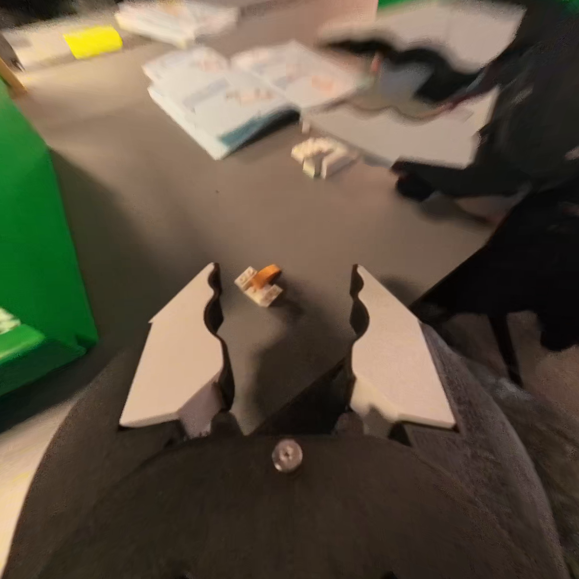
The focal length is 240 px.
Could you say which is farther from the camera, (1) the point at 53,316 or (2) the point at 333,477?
(1) the point at 53,316

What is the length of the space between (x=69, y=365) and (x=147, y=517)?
0.163 m

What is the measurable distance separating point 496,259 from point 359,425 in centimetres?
22.2

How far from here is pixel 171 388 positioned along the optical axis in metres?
0.067

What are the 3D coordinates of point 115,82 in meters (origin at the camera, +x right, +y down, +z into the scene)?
(-0.239, -0.284, 0.333)

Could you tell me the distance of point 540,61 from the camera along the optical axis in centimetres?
12.3

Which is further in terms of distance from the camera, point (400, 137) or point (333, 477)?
point (400, 137)

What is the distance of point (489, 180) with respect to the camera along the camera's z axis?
14.0 centimetres

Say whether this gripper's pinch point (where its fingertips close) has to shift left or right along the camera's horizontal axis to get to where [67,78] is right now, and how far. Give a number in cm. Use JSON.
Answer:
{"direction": "left", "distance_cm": 31.1}

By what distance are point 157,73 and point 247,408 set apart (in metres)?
0.382

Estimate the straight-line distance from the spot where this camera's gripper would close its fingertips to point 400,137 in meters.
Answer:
0.096

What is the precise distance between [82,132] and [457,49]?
0.365 meters

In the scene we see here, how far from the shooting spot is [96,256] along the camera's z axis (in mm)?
197

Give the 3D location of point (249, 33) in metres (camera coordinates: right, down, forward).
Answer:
(-0.068, -0.434, 0.411)

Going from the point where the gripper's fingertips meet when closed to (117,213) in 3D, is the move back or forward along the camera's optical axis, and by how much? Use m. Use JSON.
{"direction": "forward", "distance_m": 0.067}

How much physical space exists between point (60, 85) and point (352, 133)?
44.0 cm

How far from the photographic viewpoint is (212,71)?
0.288m

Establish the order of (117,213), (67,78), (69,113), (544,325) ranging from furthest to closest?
(544,325)
(67,78)
(69,113)
(117,213)

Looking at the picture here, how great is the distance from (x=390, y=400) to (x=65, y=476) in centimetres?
7.5

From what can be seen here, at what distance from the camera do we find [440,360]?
2.98 inches

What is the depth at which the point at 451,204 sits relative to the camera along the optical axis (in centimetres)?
22.2

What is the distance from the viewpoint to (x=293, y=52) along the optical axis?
1.196 feet

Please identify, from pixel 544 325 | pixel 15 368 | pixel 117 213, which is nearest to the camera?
pixel 15 368

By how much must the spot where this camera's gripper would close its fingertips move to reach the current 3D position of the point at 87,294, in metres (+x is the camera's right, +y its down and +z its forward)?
(-0.150, 0.019, 0.028)

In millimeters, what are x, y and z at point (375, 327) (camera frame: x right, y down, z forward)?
(31, 14, 89)

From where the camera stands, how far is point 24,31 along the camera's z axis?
0.424 meters

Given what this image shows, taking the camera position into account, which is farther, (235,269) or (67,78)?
(67,78)
